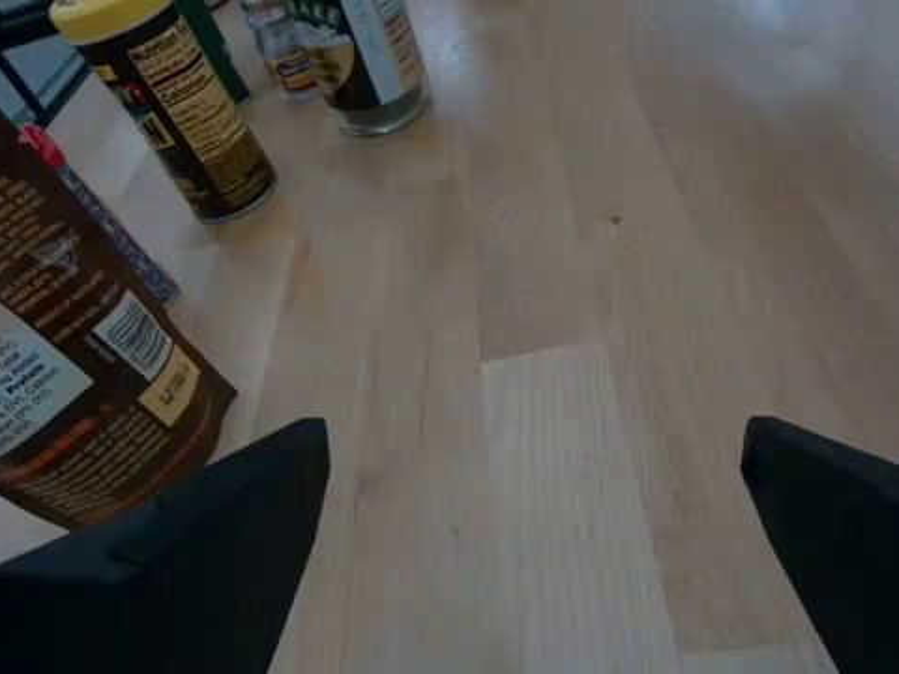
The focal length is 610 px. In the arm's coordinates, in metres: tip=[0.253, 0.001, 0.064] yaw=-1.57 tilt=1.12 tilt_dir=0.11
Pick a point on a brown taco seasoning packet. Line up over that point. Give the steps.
Brown taco seasoning packet: pixel (15, 319)
Spot straight below the gripper: (578, 589)
Offset right in the image ~ -0.136 m
Offset up in the image ~ 0.051 m
Image right, in the arm's axes = (cos(yaw), sin(yaw)) = (cos(-1.57), sin(-1.57)) = (0.001, -1.000)
Image up, in the arm's axes = (-sin(yaw), cos(yaw)) = (1.000, 0.001)
Move = offset right * image right + offset up * image up = -0.136 * (0.001, -1.000) + 0.051 * (1.000, 0.001) = (0.051, 0.136) m
Goal = tip + move = (0.253, 0.001) + (0.051, 0.136) = (0.304, 0.137) m
Length of the move = sqrt(0.051**2 + 0.136**2) = 0.145 m
Lined up before the move (within 0.02 m)? 0.145 >= 0.02, so no
